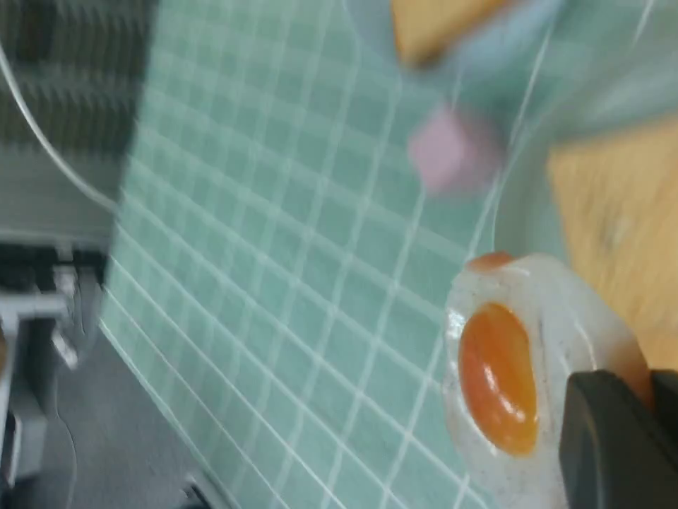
What's the depth to the spot at (407, 193) in inches? Tell me briefly.
Answer: About 16.9 in.
When you look at this picture and think about how far things are from the camera, which would you say is nearer, the spot at (634, 454) or the spot at (392, 88)? Tell me briefly.
Answer: Going with the spot at (634, 454).
Who's farther from the camera here, the spot at (308, 473) or the spot at (474, 130)? Answer in a sentence.
Answer: The spot at (308, 473) lies farther out.
i need the depth for the spot at (332, 445)
Measure in inches. Answer in a sentence.
Answer: I'd estimate 18.6 in.
